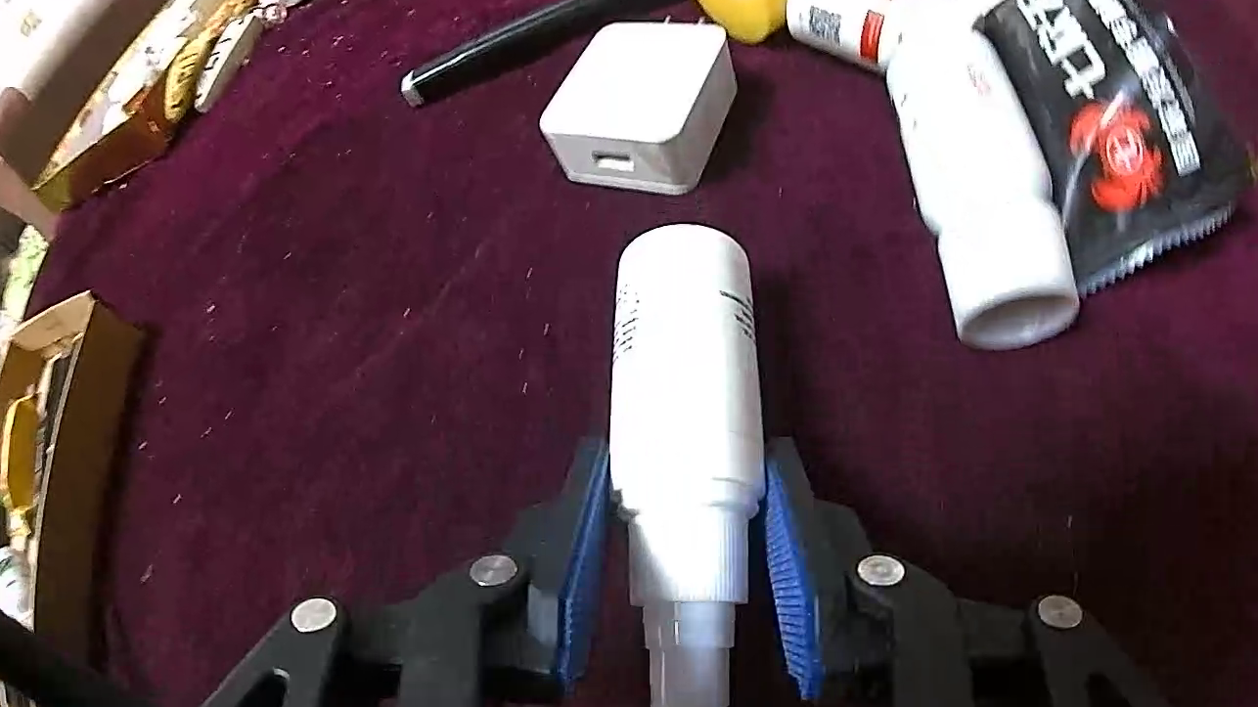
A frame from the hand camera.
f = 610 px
With focus locked on the black pen at (537, 25), does the black packet at (1122, 84) sit in front of the focus or behind the focus?
A: behind the focus
B: in front of the focus
B
If the gripper traveled in a straight line from the camera to each object, which trip would be longer, the black packet at (1122, 84) or the black pen at (537, 25)?
A: the black packet
B: the black pen
B
If you stood facing the lens, would the black packet at (1122, 84) be on your right compared to the white bottle at (683, 349)?
A: no
B: yes
A
Leave the leftmost of the two items and take the other. Which one gets taken, the white tube at (987, 193) or the black pen at (537, 25)?
A: the black pen
B: the white tube
B
Sweeping your gaze from the left side of the picture, which of the white bottle at (683, 349) or the white tube at (987, 193) would you notice earlier?
A: the white tube
B: the white bottle
B
If you reflected this image in a mirror held along its bottom edge, would the reflection show the black packet at (1122, 84) to the left or right of the white charger at (643, 123)?
A: left
B: right
B
